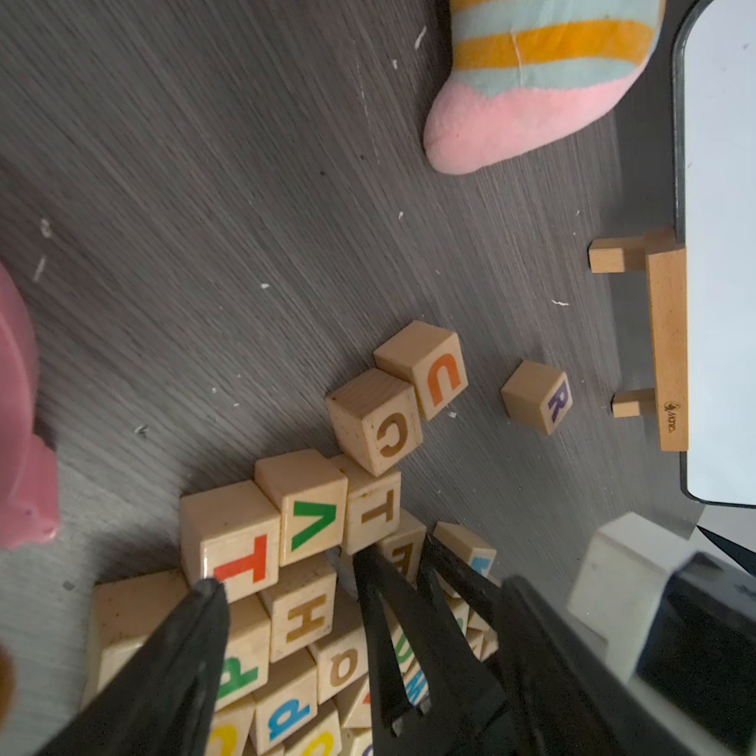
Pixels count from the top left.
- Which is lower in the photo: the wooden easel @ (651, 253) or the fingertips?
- the fingertips
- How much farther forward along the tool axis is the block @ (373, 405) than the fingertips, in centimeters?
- 8.6 centimeters
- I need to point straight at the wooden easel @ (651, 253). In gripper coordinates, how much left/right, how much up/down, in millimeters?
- right by 181 millimeters / up by 29 millimeters
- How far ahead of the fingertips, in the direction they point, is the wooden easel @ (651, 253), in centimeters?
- 19.4 centimeters
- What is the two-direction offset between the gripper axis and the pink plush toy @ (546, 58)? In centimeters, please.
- right by 6.4 centimeters / up by 10.9 centimeters
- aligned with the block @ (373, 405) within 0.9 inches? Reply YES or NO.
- YES
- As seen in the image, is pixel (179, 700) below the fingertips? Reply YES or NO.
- YES
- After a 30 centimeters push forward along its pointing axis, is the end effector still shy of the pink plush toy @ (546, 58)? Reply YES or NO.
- NO
